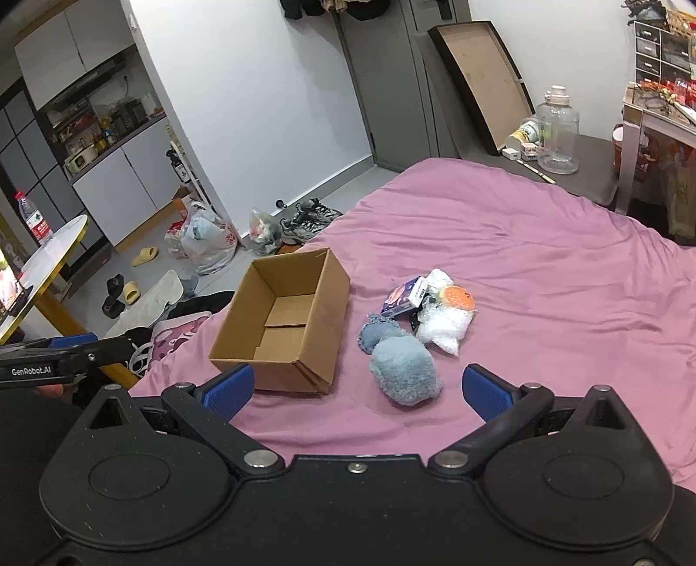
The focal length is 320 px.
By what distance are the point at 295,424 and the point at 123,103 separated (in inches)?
112.72

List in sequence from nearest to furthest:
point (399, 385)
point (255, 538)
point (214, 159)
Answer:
1. point (255, 538)
2. point (399, 385)
3. point (214, 159)

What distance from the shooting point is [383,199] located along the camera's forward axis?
28.17 inches

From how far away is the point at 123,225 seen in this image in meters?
2.054

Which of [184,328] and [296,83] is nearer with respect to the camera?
[184,328]

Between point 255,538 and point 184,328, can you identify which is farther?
point 184,328

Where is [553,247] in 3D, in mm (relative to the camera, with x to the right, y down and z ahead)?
(341, -73, 490)

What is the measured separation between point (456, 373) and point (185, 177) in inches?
65.50

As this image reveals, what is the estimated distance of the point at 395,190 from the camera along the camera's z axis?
72.6 cm

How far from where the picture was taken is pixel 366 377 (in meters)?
0.436

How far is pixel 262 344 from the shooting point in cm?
53.2

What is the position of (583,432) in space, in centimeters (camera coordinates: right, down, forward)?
(5.2, 3.3, 5.6)

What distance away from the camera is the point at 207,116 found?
3.793 feet

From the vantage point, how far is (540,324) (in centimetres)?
40.0

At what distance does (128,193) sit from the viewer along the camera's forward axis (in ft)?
6.437

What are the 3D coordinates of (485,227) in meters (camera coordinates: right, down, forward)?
(0.241, -0.116, 0.570)

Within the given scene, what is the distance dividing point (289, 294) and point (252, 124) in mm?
1118

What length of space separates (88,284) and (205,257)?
1584mm

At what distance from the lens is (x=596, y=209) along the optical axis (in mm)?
503

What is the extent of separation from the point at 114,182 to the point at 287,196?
1.517m

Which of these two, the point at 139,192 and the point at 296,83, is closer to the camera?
the point at 296,83

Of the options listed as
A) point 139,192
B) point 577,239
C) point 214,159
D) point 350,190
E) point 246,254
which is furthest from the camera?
point 139,192

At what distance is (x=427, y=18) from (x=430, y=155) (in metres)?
0.699
